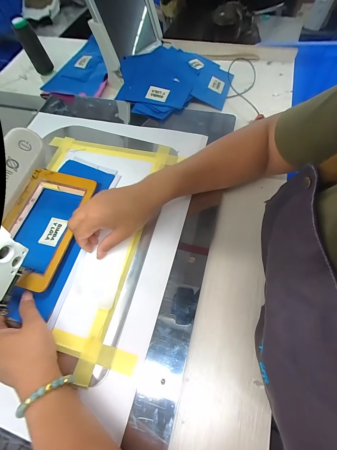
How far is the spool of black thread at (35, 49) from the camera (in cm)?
54.6
